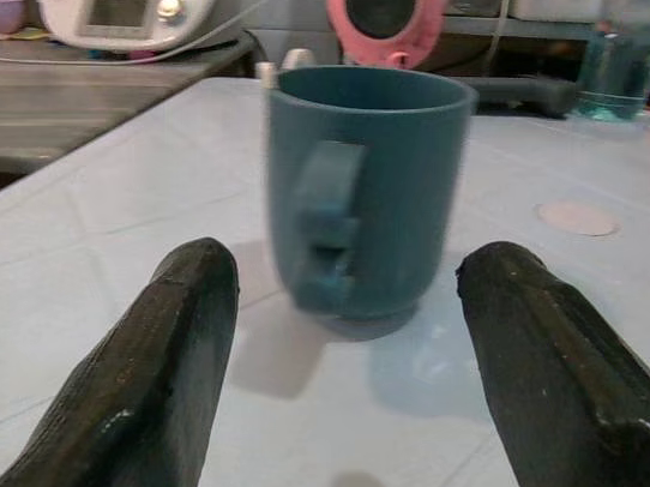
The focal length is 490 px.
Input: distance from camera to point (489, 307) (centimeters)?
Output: 9.0 cm
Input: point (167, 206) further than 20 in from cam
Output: nope
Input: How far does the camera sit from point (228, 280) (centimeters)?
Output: 9.6 cm
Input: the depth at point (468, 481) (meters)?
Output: 0.156 m
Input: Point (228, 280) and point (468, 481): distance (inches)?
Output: 4.4 in
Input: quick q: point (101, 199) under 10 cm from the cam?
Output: nope
